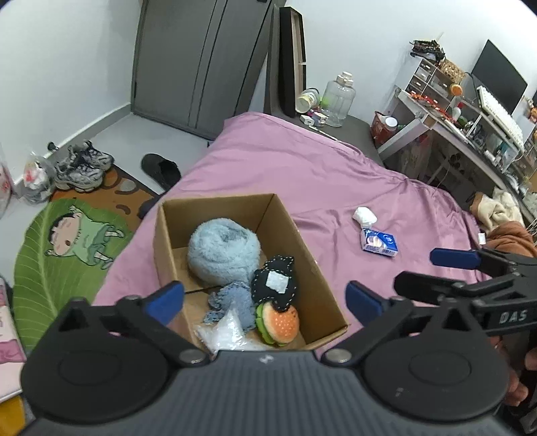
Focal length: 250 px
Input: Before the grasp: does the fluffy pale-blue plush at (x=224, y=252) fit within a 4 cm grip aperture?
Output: no
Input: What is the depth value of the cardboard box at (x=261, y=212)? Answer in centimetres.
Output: 35.5 cm
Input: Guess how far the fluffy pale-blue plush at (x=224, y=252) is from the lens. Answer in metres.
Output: 0.276 m
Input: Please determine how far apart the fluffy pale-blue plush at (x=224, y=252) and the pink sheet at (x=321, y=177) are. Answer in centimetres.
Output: 35.1 cm
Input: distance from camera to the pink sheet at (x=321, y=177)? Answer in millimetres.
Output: 550 mm
